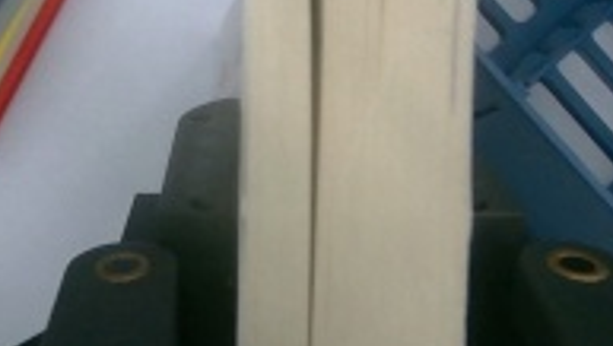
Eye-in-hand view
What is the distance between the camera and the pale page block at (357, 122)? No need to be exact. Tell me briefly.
Close to 65 mm.
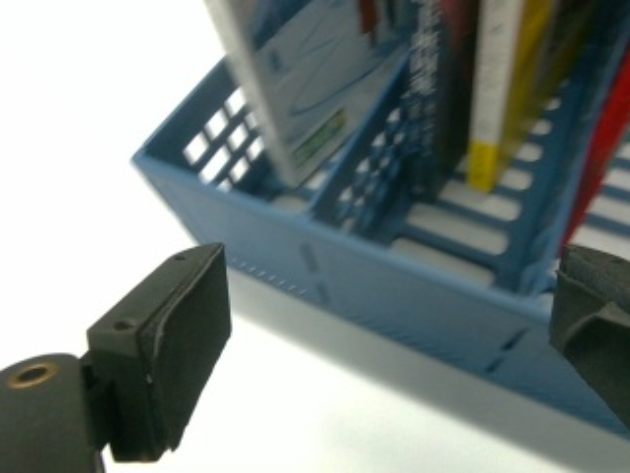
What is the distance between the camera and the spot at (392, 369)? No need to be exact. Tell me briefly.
Close to 210 mm.
